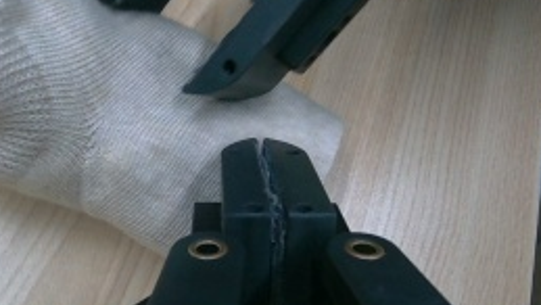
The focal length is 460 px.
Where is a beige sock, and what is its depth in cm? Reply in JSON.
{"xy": [72, 126], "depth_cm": 9.8}
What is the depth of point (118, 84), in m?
0.101
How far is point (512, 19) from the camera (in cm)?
16.8
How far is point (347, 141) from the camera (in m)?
0.138
